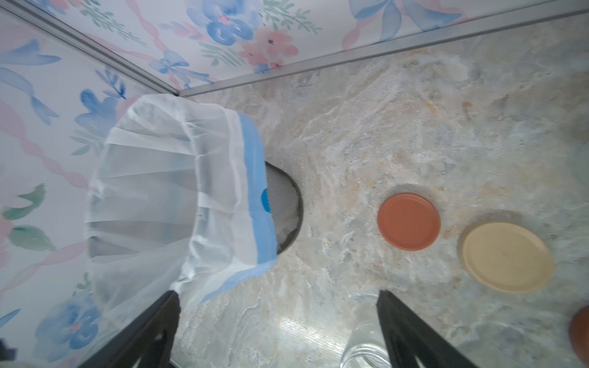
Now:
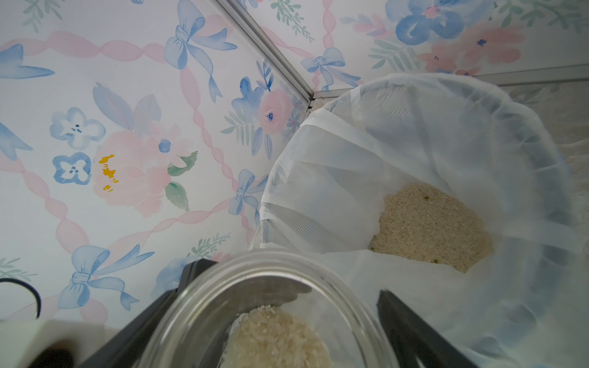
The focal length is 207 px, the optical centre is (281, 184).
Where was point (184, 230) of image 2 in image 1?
[57, 270]
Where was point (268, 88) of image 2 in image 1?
[122, 96]
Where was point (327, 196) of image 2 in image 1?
[155, 198]
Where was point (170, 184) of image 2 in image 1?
[15, 229]
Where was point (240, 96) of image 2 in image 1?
[86, 111]
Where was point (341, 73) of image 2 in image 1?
[191, 72]
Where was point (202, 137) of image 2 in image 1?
[45, 167]
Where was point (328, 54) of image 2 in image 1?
[168, 56]
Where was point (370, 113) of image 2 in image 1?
[157, 124]
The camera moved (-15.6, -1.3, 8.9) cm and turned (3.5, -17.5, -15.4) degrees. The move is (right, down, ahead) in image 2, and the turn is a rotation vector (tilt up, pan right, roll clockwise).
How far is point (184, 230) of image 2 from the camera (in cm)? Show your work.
Match in image 1: (57, 270)
Lens distortion: small
Without the rotation = (57, 270) rotated by (-3.5, 17.5, 15.4) degrees = (148, 221)
Disparity in x = 148 − 184 = -36 px
Pixels from centre = 148 − 281 = -133 px
Depth = (focal length × move right − pixels from centre × move ahead) / disparity = (207 × (-15.6) − (-133) × 8.9) / (-36) = (-3229.2 − (-1183.7)) / (-36) = -2045.5 / (-36) = 56.8 cm
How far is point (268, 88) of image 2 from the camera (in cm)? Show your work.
Match in image 1: (122, 96)
Lens distortion: small, but non-square pixels can throw off triangulation
Depth by eye ≈ 66.1 cm
